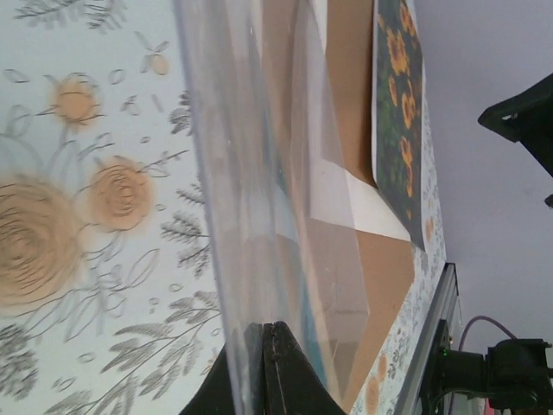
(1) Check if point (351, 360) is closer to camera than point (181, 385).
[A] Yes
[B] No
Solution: [B]
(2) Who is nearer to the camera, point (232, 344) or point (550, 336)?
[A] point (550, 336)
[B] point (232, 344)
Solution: [B]
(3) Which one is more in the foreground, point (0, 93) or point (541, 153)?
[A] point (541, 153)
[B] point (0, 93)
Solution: [B]
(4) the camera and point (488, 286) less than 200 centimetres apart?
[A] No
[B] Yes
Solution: [B]
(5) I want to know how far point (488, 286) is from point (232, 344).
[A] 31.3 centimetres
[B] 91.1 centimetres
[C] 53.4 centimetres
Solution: [B]
